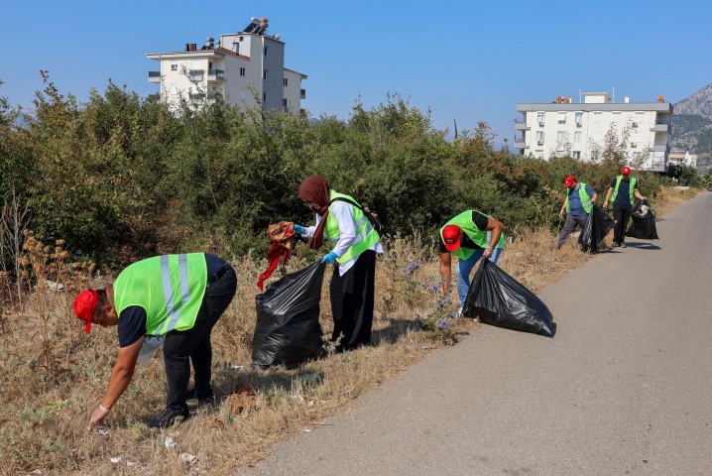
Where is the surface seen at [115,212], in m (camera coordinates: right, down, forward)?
(-3.61, -0.38, 9.70)

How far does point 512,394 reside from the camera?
4875 millimetres

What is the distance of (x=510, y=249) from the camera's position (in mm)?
11625

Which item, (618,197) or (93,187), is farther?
(618,197)

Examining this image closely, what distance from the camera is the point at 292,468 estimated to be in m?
3.65

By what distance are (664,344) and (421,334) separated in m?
2.43

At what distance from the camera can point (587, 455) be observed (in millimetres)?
3887

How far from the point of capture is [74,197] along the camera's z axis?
9312 mm

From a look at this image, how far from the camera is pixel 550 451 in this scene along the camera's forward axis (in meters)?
3.93

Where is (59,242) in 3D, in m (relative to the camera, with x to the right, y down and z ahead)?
(-2.61, 0.04, 5.68)

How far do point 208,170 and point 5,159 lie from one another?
2.98 meters

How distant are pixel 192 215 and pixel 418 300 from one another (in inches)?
200

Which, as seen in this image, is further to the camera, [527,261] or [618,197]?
[618,197]

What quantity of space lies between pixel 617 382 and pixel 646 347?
1252 millimetres

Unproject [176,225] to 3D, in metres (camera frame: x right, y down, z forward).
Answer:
(-3.12, -0.22, 11.22)

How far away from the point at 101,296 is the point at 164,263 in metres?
0.42

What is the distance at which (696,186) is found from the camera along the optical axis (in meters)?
79.1

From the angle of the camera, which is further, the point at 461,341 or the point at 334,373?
the point at 461,341

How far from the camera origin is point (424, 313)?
7.12 metres

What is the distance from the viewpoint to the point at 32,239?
5.40 meters

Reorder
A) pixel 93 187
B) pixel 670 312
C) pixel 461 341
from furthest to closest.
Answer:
pixel 93 187 → pixel 670 312 → pixel 461 341

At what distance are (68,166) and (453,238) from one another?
19.7 ft

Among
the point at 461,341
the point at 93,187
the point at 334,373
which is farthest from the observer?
the point at 93,187
